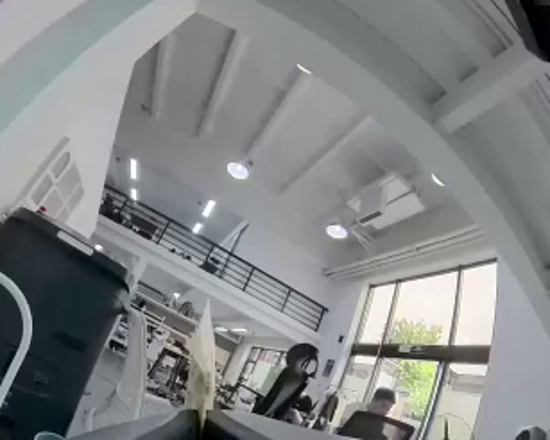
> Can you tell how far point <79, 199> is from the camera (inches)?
95.0 in.
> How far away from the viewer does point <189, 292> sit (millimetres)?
Maybe 5813 mm.
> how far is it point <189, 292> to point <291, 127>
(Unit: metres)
Approximately 4.253 m.
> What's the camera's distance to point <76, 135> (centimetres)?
I'd estimate 192.6 cm.
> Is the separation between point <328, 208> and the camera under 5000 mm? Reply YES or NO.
NO
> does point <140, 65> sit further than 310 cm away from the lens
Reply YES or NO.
YES
